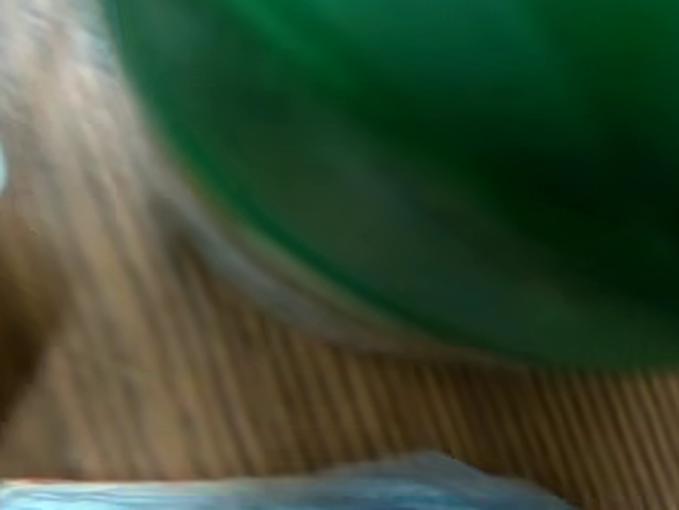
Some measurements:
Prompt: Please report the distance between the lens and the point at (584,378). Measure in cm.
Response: 11.3cm.

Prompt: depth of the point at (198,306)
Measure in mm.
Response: 105mm.

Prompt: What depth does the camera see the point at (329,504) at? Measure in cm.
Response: 8.6cm.

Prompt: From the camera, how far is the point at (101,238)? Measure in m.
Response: 0.104m.

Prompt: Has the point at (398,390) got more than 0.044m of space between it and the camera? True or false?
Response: True.

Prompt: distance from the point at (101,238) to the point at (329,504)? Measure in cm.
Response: 4.8cm.

